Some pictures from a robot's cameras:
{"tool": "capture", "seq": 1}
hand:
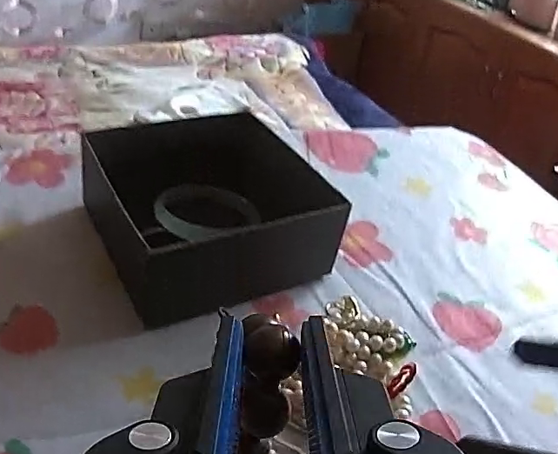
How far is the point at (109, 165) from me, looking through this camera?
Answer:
The point at (109, 165) lies at roughly 34.0 cm from the camera.
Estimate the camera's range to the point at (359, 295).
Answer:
Judging by eye, the point at (359, 295) is 33.2 cm from the camera.
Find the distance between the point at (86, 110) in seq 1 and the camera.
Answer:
Along the camera's viewing axis, the point at (86, 110) in seq 1 is 104.1 cm out.
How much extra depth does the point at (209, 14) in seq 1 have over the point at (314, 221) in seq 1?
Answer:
The depth of the point at (209, 14) in seq 1 exceeds that of the point at (314, 221) in seq 1 by 179.6 cm.
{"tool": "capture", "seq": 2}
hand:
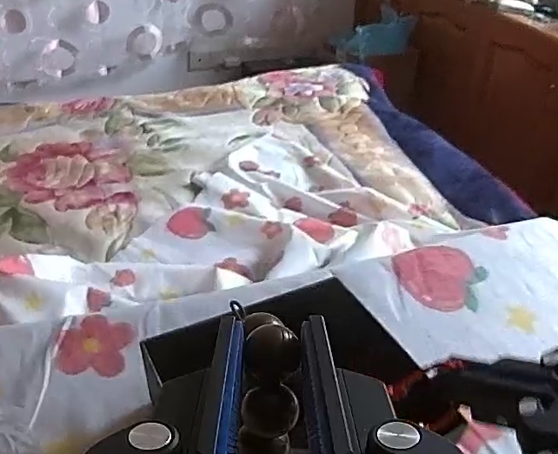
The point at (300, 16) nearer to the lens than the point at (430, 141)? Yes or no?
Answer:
no
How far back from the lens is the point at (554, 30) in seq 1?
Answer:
The point at (554, 30) in seq 1 sits 152.8 cm from the camera.
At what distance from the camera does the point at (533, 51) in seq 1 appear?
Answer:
The distance between the lens and the point at (533, 51) in seq 1 is 136.3 cm.
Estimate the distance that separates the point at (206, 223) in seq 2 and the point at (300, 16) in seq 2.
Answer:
Taking depth into account, the point at (206, 223) in seq 2 and the point at (300, 16) in seq 2 are 146.8 cm apart.
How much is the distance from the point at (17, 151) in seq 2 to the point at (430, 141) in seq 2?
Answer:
Measured point to point, the point at (17, 151) in seq 2 and the point at (430, 141) in seq 2 are 92.8 cm apart.
